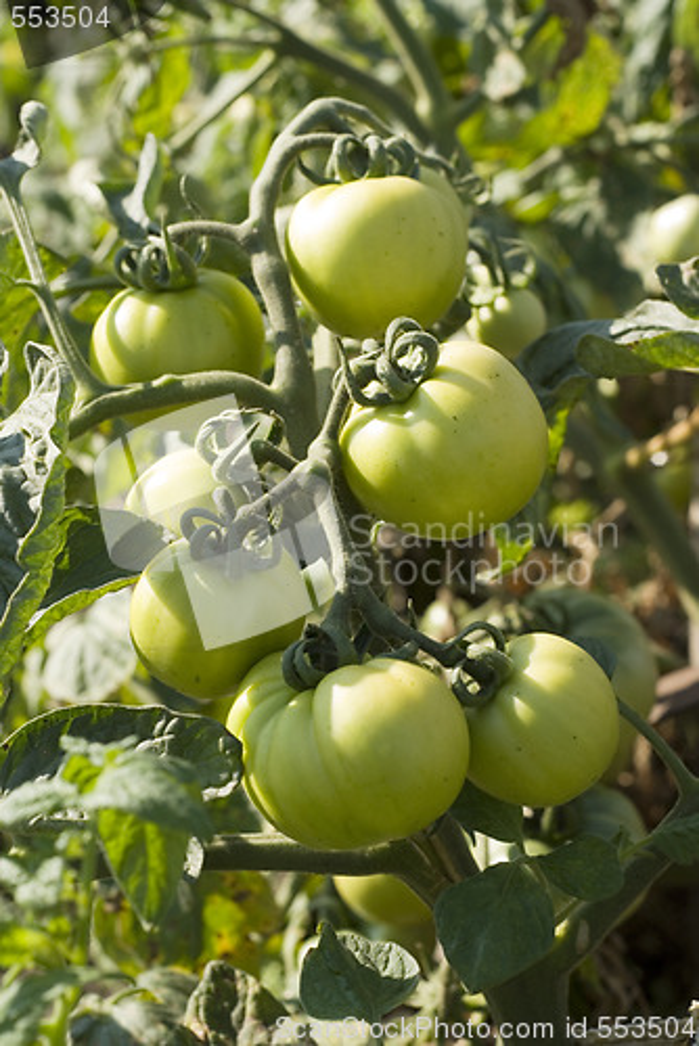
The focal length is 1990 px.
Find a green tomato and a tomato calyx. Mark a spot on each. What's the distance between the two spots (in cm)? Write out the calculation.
Green tomato: at (350, 752), depth: about 59.8 cm
Tomato calyx: at (392, 365), depth: about 64.8 cm
Gap across the image: about 12.1 cm
Depth gap = 64.8 - 59.8 = 5.0 cm
Total distance = sqrt(gap across the image^2 + depth gap^2) = sqrt(12.1^2 + 5.0^2) = 13.1 cm
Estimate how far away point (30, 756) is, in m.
0.66
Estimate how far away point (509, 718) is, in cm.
63.5
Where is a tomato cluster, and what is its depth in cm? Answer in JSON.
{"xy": [400, 475], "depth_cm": 64.0}
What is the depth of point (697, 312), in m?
0.71
